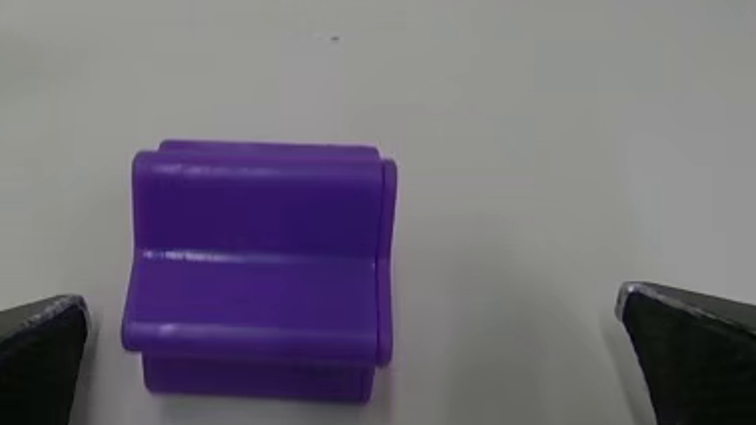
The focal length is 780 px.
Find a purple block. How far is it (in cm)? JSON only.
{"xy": [260, 284], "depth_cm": 9.5}
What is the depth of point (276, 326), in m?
0.091
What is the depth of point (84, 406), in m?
0.101
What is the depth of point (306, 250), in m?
0.098
